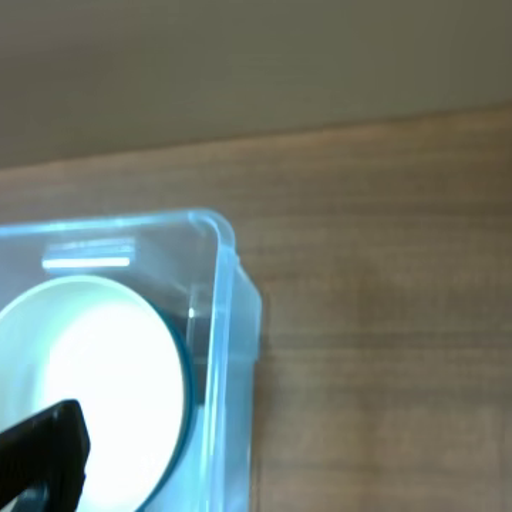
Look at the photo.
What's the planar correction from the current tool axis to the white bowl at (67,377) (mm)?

You'd move 222 mm left and 194 mm down.

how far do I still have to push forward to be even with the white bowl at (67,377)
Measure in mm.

248 mm in the pointing direction.

